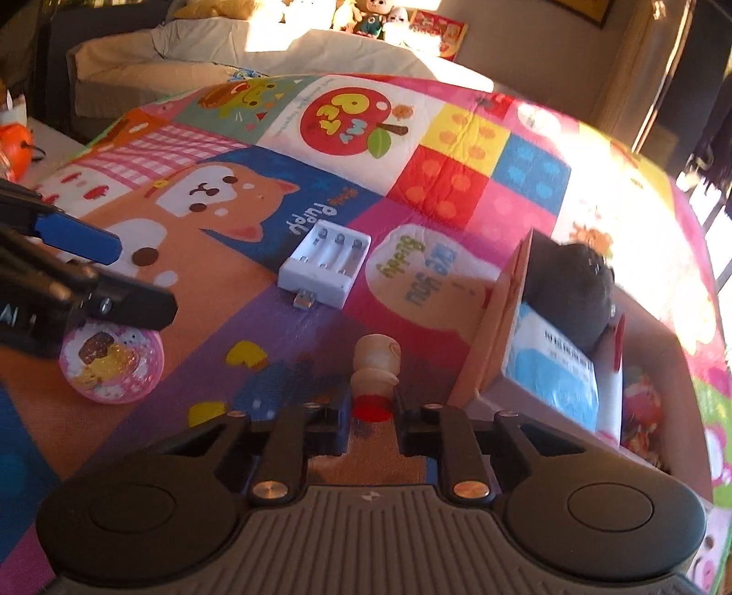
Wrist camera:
Between the white battery holder seen at column 327, row 263 and the blue packet seen at column 554, row 371, what's closest to the camera?
the blue packet
Relative to the camera, is the spot at column 440, row 173 nearer than the small wooden stamp seen at column 375, row 366? Reply YES or NO.
NO
Check whether the distance from the camera to the black plush seen at column 572, row 284 exceeds 47 cm. Reply YES or NO.
NO
Which one is more distant from the lens: the spot at column 514, row 355 or the spot at column 376, row 200?
the spot at column 376, row 200
Please verify whether the lens is less than 7 cm from the spot at column 495, row 381. Reply YES or NO.
NO
Please determine whether the spot at column 516, row 94 is closer to the camera than the spot at column 471, row 161. Reply YES or NO.
NO
At what distance from the camera does the spot at column 568, row 49 appear?
around 93.2 cm
